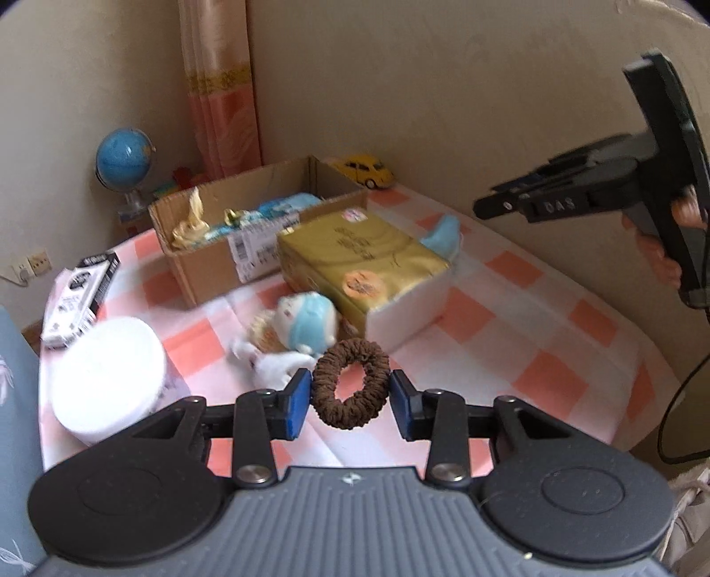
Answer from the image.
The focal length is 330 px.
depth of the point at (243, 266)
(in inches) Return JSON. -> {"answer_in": 12.4}
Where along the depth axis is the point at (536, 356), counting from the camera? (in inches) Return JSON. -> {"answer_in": 10.1}
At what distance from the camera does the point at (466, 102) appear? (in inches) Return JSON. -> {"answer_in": 14.1}
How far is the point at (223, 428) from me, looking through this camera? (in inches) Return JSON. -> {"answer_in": 3.6}
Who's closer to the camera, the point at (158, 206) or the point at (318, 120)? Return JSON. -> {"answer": "point at (158, 206)"}
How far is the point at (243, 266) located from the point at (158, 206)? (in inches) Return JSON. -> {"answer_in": 6.0}
